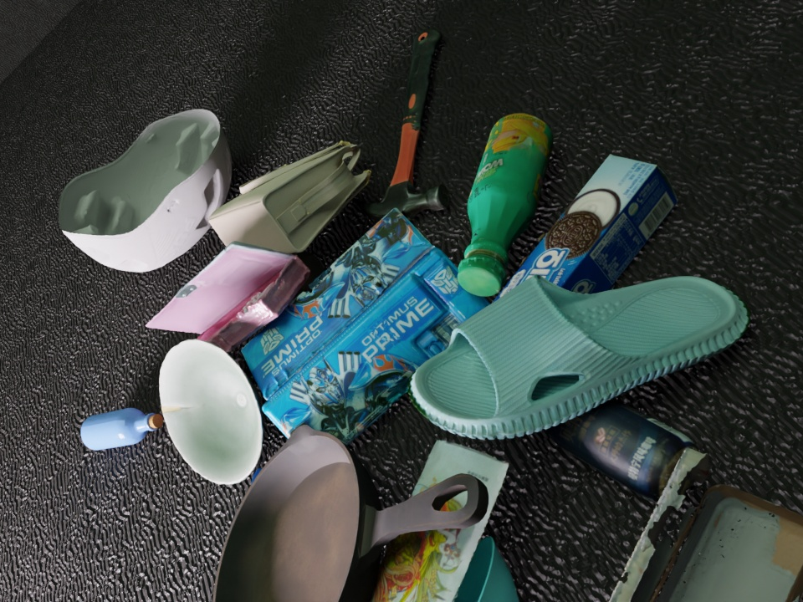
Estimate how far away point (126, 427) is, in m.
0.99
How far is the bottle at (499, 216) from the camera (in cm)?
77.2
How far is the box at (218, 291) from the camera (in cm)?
91.4
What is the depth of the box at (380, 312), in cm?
78.9
